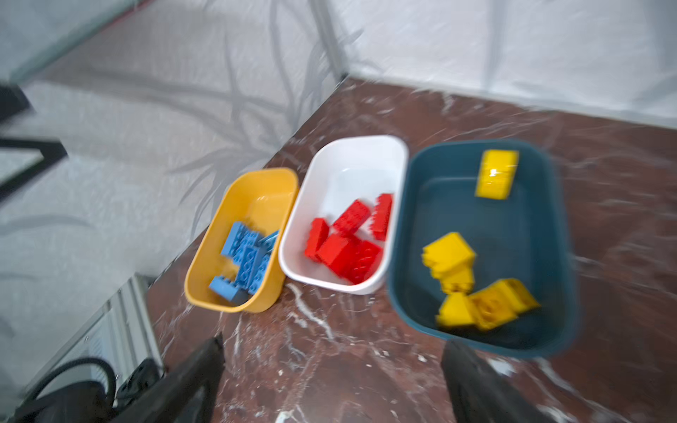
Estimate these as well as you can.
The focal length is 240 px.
how much further does the gripper need to advance to be level with the teal tub at (406, 219)
[cm] Tell me briefly.
Answer: 23.2 centimeters along the approach axis.
I'm aiming for the teal tub at (406, 219): left or right from here? Tell me briefly.
Answer: My answer: right.
